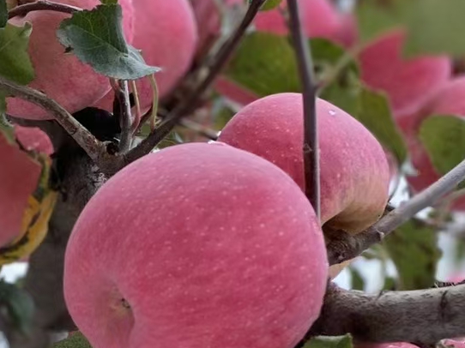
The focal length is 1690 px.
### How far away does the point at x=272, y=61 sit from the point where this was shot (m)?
0.856

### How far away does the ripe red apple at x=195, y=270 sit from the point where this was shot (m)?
0.546

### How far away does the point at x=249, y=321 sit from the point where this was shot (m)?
0.543

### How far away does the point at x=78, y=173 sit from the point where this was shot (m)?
0.690

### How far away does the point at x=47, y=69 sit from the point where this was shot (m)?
0.655

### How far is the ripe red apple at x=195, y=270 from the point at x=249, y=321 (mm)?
24

